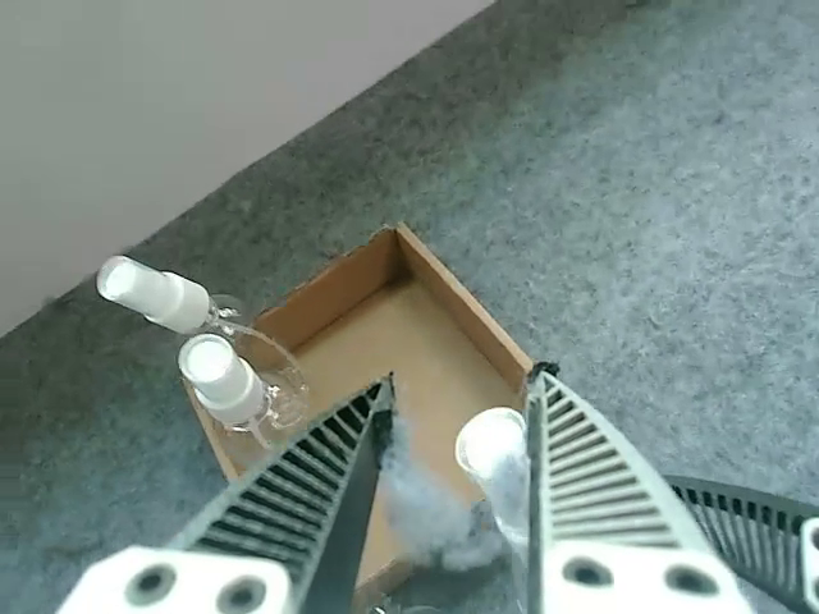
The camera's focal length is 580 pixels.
Since the whitish translucent cylindrical cap at <169, 299> won't move, the cardboard box at <385, 310> must go to the left in the image to meet it.
the cardboard box at <385, 310> is the destination; in depth from the camera, the whitish translucent cylindrical cap at <169, 299> goes farther
In terms of distance from the viewer, the cardboard box at <385, 310> is, compared with the bottle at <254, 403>, farther.
Sliding the bottle over to the cardboard box at <385, 310> would move it in the image in this vertical direction: up.
